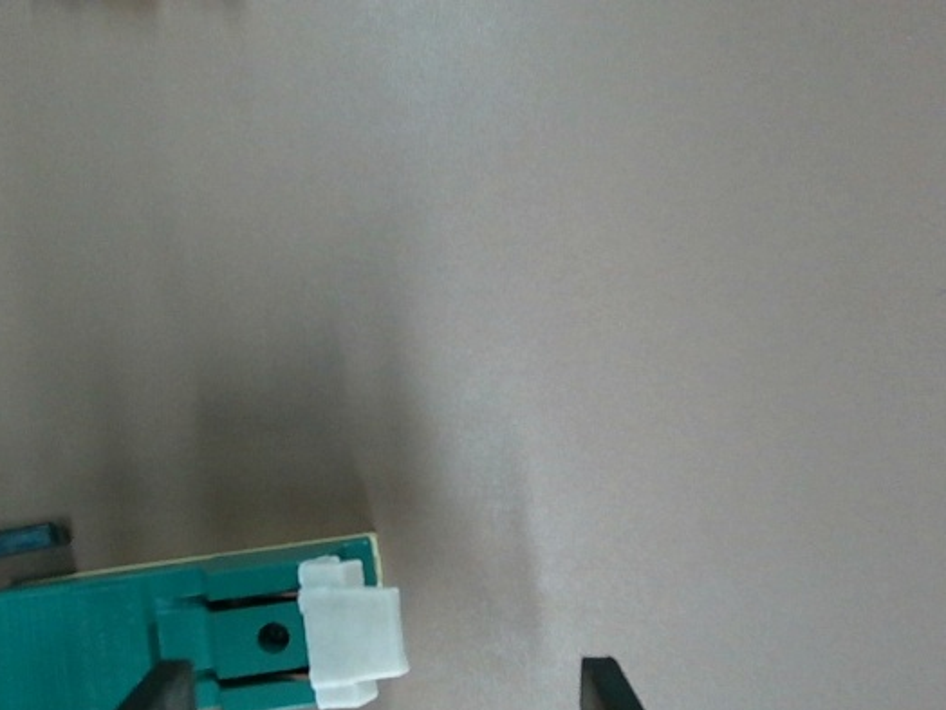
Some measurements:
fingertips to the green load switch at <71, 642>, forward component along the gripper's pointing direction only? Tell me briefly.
4.4 centimeters more.

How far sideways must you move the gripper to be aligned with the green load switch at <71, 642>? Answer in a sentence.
It comes to 9.6 centimeters to the left.

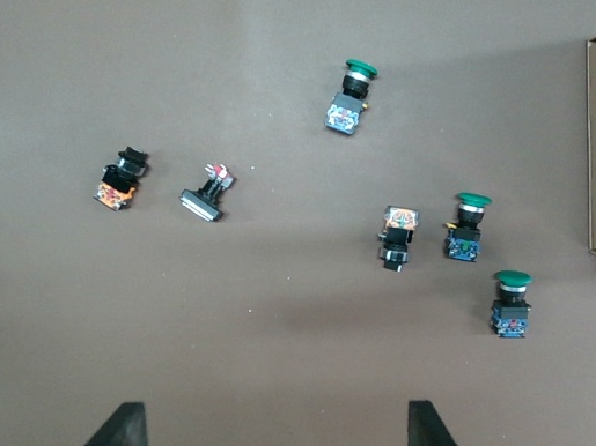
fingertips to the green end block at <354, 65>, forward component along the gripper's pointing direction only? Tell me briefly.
36.6 centimeters more.

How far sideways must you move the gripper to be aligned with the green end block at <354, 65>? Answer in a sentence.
It comes to 7.0 centimeters to the right.

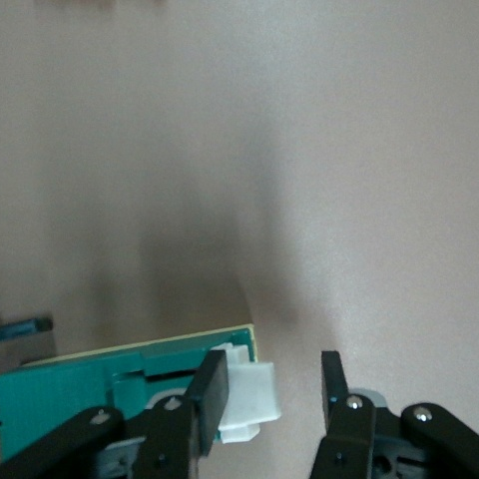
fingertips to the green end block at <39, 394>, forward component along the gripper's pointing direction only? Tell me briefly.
1.1 centimeters more.

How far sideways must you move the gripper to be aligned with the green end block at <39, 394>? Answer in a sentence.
It comes to 10.7 centimeters to the left.

